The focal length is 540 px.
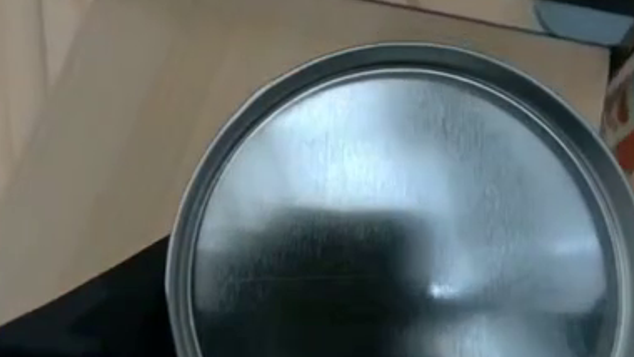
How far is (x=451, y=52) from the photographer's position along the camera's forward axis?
0.08 meters

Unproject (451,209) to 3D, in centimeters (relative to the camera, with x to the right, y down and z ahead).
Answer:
(2.0, 0.5, 7.9)

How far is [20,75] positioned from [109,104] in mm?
229

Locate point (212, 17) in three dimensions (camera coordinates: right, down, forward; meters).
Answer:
(-0.039, -0.061, 0.206)

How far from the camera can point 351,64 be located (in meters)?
0.08

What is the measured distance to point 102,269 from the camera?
18.6 cm

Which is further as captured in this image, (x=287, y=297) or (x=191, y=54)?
(x=191, y=54)

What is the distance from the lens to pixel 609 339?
2.86 inches

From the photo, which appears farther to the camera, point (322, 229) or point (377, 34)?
point (377, 34)

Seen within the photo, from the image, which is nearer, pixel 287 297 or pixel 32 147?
pixel 287 297

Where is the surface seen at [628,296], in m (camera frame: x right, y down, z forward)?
(0.044, 0.017, 0.073)

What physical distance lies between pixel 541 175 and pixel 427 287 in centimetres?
2.4

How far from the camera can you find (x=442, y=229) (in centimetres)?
7.8

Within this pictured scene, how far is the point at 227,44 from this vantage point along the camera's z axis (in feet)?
0.66

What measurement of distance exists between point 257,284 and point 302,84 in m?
0.03

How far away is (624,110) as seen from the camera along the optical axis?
0.28m

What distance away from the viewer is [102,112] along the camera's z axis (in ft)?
0.66

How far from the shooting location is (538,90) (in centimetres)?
7.9

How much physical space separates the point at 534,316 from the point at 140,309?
0.05 metres

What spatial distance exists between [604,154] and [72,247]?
17.0 cm

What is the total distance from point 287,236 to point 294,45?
0.431 feet
